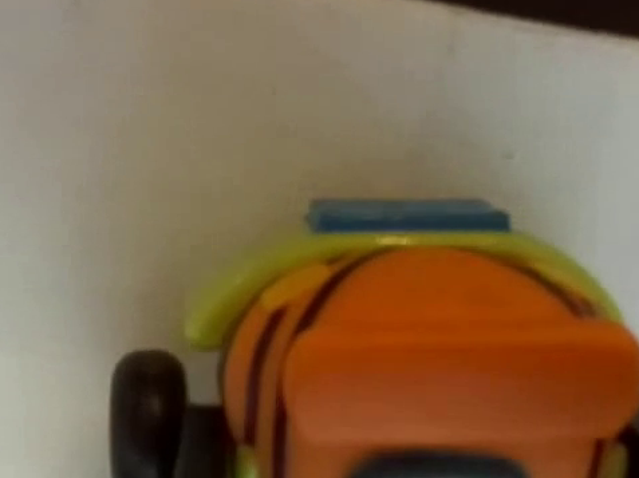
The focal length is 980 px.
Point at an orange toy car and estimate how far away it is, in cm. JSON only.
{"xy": [402, 455], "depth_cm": 13.6}
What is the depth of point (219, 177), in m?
0.182
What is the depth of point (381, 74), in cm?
17.9
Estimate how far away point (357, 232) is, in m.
0.159
